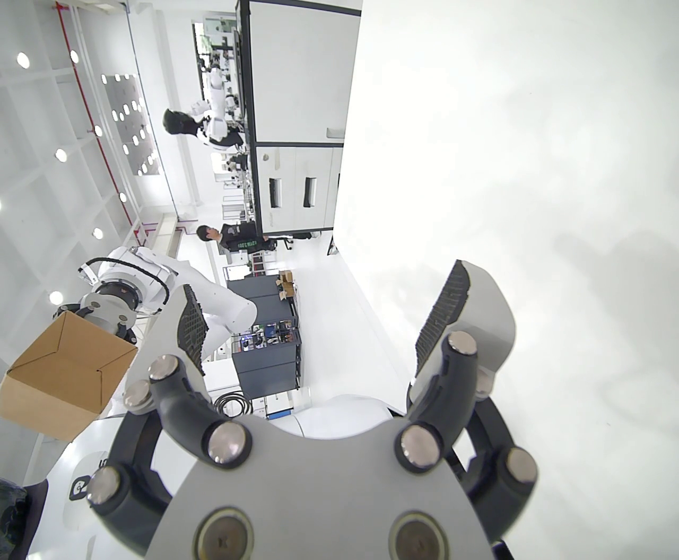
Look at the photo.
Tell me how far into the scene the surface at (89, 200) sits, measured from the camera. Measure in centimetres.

446.4 centimetres

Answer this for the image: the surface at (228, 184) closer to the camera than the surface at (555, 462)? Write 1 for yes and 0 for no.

0

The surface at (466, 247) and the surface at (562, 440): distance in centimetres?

22.2 centimetres

